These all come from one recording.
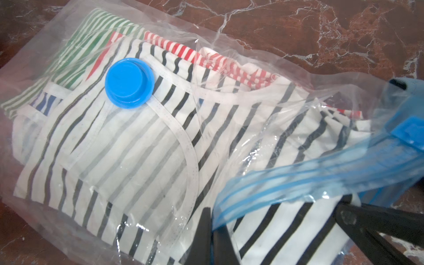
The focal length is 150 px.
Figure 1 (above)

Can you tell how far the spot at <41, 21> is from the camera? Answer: About 24 centimeters
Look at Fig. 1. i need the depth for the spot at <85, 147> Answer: About 16 centimeters
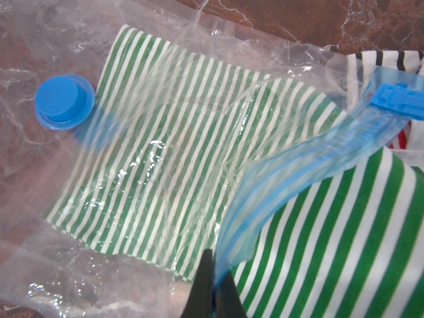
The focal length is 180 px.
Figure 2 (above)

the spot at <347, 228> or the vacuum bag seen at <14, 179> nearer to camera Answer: The spot at <347, 228>
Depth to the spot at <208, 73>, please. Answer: About 18 centimeters
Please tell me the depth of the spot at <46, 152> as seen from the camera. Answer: About 17 centimeters
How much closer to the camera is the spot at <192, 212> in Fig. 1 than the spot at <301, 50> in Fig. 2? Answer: 3 centimeters
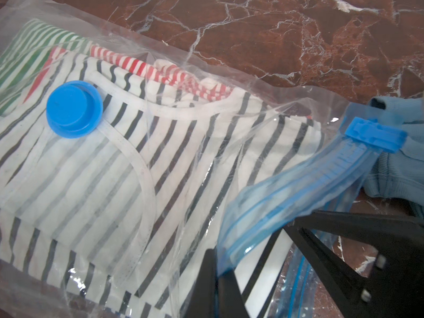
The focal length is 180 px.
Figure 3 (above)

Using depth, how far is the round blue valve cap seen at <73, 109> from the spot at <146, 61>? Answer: About 10 centimeters
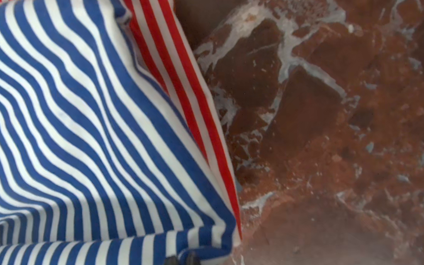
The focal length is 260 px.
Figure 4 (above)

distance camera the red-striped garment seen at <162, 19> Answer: About 13 centimeters
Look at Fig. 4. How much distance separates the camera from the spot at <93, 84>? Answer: About 12 centimeters
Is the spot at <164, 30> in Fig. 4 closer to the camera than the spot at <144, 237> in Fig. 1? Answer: Yes
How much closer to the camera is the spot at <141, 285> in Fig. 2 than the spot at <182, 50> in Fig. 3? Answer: 7 centimeters
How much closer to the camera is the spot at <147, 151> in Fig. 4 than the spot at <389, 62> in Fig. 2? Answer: 6 centimeters
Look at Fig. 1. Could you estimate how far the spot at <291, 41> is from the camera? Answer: About 22 centimeters
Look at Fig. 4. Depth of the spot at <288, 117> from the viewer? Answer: About 16 centimeters
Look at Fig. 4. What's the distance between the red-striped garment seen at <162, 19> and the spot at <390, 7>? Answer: About 12 centimeters
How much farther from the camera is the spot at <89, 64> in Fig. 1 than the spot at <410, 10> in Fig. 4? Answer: 4 centimeters
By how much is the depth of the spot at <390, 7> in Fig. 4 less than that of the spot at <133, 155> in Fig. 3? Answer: 3 centimeters
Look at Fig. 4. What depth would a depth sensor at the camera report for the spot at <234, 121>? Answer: About 16 centimeters
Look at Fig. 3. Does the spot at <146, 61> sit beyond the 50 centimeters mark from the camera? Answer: No
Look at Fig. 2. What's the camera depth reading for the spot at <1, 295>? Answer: About 16 centimeters
